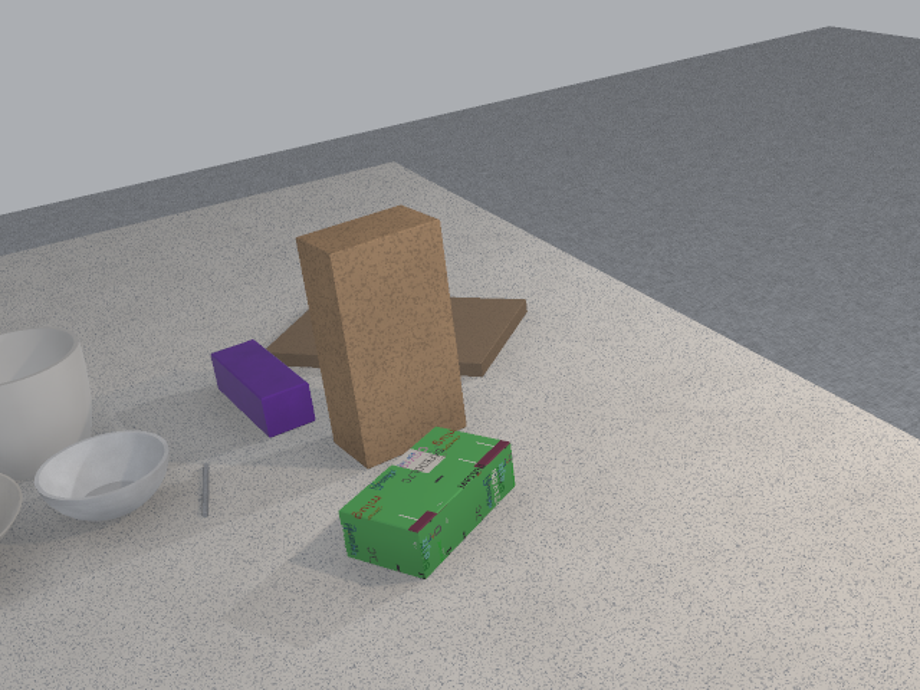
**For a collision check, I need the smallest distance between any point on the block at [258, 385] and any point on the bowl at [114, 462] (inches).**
3.1

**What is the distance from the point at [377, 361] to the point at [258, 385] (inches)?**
5.3

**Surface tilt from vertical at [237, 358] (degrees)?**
90

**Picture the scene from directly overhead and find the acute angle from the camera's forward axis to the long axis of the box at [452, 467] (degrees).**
35

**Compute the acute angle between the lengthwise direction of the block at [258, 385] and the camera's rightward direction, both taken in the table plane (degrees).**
58

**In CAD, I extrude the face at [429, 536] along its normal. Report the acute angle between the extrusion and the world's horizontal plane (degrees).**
0

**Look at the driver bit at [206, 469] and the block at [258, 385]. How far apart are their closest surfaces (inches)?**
2.0

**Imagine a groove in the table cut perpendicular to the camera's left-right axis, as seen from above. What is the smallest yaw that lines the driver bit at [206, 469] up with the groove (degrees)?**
8

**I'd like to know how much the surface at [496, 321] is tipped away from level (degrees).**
0

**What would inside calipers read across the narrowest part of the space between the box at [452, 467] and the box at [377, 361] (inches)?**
1.5

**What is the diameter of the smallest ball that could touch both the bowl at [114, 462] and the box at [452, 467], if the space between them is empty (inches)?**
6.0

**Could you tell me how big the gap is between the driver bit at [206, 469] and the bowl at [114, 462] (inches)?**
1.1

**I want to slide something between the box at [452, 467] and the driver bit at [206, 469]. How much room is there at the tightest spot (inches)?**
4.7

